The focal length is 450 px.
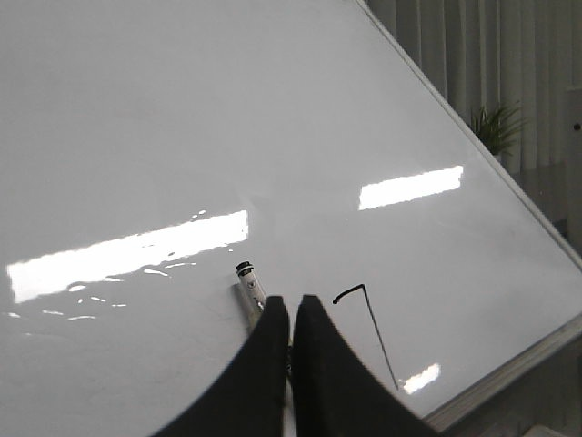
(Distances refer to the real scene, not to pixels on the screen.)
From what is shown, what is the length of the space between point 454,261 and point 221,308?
29.1 cm

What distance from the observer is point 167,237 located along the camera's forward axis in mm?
395

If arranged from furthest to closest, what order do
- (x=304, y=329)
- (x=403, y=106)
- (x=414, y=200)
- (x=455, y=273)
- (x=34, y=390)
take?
(x=403, y=106), (x=414, y=200), (x=455, y=273), (x=34, y=390), (x=304, y=329)

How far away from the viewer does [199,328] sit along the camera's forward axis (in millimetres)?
360

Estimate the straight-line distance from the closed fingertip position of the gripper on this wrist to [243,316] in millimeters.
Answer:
276

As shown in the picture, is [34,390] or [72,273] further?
[72,273]

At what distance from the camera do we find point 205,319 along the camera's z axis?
367 mm

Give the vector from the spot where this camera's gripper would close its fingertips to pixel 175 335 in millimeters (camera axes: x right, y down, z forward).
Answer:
(-90, 71, 233)

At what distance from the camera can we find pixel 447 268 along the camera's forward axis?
516 millimetres

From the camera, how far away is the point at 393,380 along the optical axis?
15.90 inches

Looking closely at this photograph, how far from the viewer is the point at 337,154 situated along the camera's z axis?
0.555 meters

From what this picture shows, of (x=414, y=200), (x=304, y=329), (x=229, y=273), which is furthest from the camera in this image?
(x=414, y=200)

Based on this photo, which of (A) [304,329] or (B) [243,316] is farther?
(B) [243,316]

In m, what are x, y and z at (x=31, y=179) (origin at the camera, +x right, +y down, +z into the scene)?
(-0.215, -0.017, 0.374)

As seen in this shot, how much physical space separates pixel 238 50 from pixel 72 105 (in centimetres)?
23.4

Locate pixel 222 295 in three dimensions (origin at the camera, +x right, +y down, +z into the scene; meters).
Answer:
(-0.059, 0.081, 0.384)

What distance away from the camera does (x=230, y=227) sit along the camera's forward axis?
1.404ft

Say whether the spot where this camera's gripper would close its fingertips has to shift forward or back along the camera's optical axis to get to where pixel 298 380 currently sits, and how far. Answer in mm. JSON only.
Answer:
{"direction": "back", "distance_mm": 20}

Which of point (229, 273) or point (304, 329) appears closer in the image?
point (304, 329)

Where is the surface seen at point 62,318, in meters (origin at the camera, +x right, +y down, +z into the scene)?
(-0.164, 0.084, 0.324)

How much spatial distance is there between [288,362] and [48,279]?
30.1 cm

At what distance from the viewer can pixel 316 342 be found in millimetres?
88

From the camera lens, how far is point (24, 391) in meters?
0.290

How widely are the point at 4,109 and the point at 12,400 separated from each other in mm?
248

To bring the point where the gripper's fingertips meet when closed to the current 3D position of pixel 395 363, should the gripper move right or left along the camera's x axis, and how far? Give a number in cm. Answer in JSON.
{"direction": "right", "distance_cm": 9.5}

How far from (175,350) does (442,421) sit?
0.242 metres

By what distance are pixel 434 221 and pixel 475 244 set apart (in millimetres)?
60
